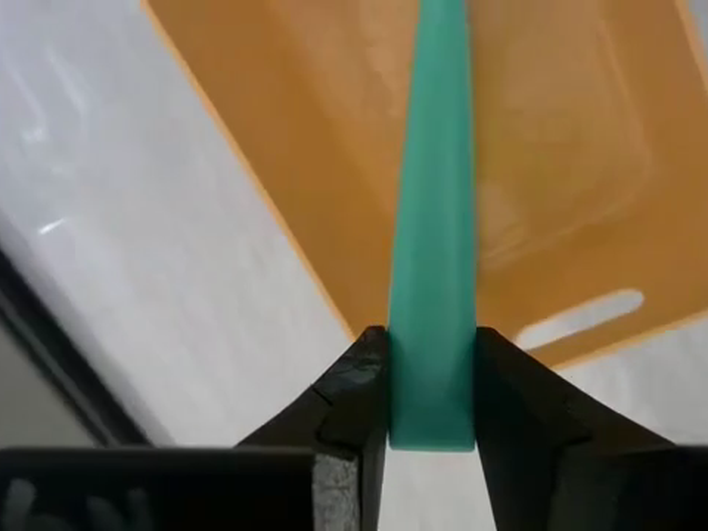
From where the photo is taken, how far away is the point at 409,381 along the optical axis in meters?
0.093

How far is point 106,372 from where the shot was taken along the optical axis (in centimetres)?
31.3

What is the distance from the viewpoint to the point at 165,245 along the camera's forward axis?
269mm

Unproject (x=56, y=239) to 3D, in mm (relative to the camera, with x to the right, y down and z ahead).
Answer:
(-170, -15, 284)

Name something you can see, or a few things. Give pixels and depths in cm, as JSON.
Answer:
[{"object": "teal handle", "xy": [435, 252], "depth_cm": 10.0}, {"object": "orange bin", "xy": [575, 192], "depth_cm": 20.4}]

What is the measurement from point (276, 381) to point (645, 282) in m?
0.203

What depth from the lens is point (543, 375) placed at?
0.077 metres

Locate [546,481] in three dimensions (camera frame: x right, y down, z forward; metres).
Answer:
(0.025, 0.028, 0.061)

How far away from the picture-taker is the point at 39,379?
0.308 meters

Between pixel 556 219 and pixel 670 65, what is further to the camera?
pixel 556 219

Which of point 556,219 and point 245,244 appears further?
point 245,244

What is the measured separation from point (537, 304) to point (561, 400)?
13.0cm

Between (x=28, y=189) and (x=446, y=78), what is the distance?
261 mm

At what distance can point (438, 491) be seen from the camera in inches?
11.38

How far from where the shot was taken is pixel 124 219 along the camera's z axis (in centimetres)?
26.9

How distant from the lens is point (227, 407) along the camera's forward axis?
30.2 cm

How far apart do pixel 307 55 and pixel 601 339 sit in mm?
163
